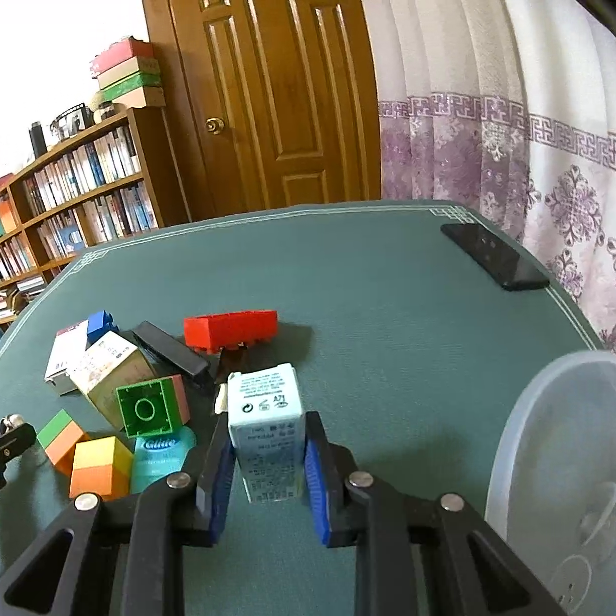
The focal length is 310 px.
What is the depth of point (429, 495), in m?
0.133
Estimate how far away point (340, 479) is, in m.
0.079
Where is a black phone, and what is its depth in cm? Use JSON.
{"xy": [514, 272], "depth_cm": 25.3}
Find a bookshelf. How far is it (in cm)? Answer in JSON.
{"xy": [107, 182], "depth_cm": 103.4}
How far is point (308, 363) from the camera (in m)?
0.224
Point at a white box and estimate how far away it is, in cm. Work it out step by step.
Position in the image: (266, 413)
Opposite edges: (232, 441), (304, 428)
Apparent size = sqrt((304 - 232)^2 + (441 - 428)^2) = 73 px
Actual size: about 2.5 cm
Distance from the camera = focal length * actual size / apparent size = 310 * 2.5 / 73 = 10.6 cm
